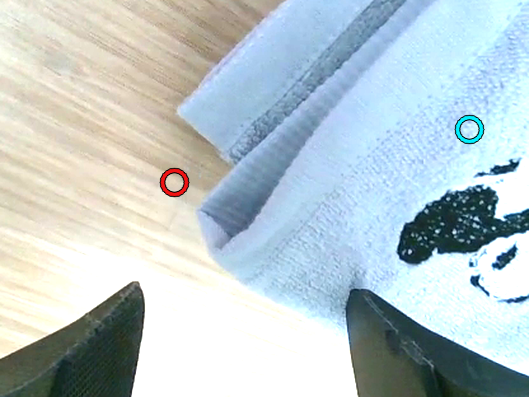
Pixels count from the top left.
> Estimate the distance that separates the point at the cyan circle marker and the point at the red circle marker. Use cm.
~8.2cm
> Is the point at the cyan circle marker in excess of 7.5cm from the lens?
yes
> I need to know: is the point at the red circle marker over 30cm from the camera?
no
